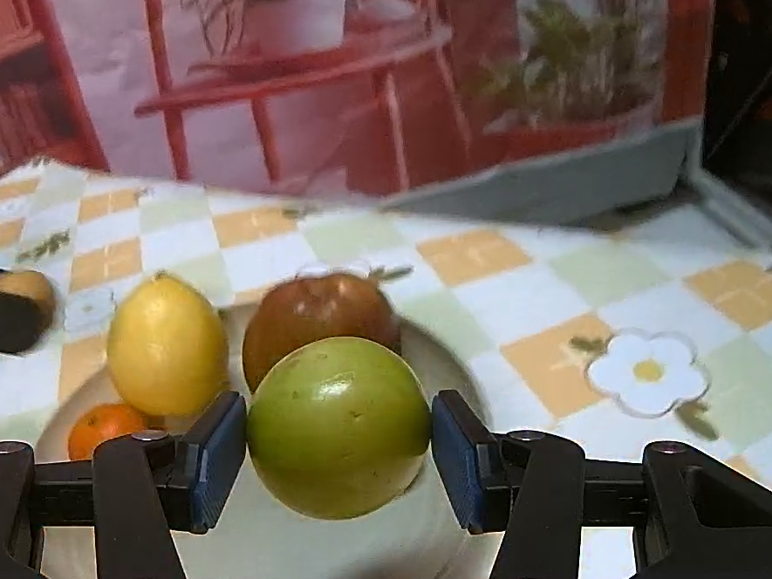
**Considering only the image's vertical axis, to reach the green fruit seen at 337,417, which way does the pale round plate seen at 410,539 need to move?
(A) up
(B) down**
A

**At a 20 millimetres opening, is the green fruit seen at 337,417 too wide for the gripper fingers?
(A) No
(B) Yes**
B

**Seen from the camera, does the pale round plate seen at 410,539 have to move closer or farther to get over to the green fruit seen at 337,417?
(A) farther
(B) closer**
B

